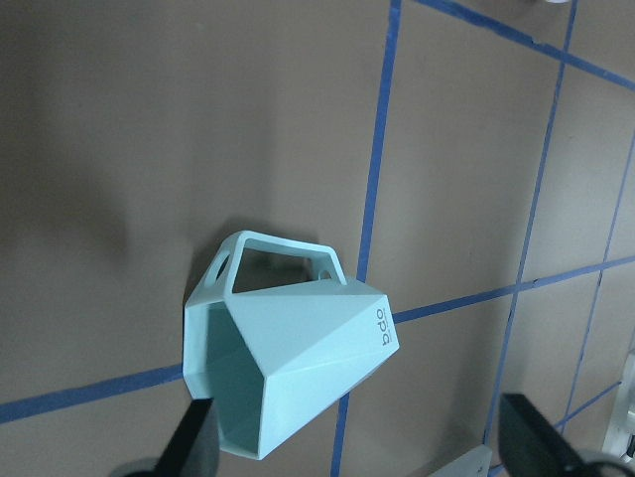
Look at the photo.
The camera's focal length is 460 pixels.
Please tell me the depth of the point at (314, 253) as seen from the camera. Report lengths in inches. Roughly 11.0 in from the viewpoint.
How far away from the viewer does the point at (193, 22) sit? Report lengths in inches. Somewhere near 8.6 in.
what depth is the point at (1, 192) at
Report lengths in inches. It's roughly 7.3 in from the lens.
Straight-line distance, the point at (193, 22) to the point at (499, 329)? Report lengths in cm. I'd say 41.8 cm.
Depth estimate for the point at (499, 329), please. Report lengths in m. Roughly 0.488 m.
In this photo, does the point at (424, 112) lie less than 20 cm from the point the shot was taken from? no
